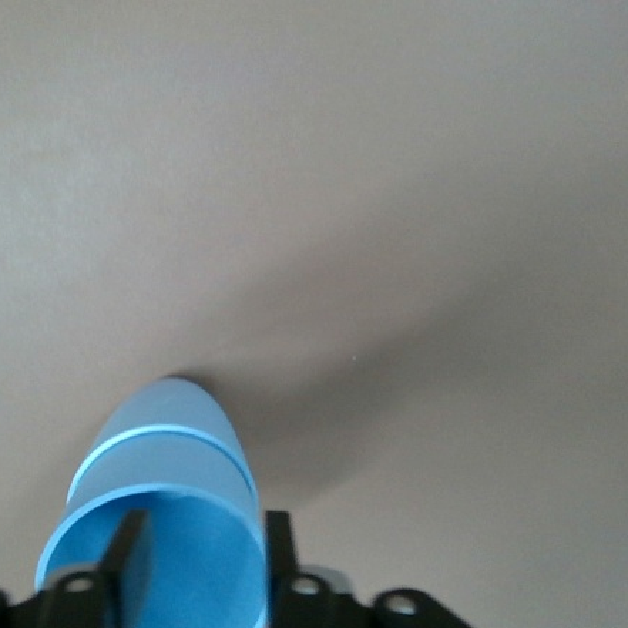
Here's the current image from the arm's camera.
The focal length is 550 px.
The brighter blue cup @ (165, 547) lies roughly 78 mm from the fingertips.
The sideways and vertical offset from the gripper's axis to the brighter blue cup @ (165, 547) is 23 mm to the left and 34 mm down.
